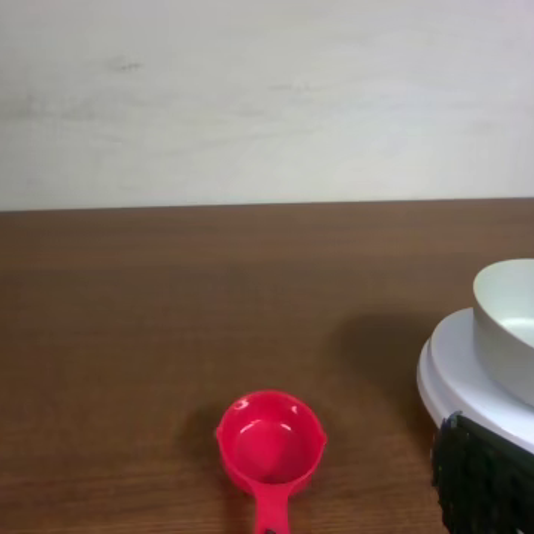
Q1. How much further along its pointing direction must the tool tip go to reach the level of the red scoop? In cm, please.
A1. 14.8

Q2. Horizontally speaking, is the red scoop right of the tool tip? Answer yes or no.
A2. yes

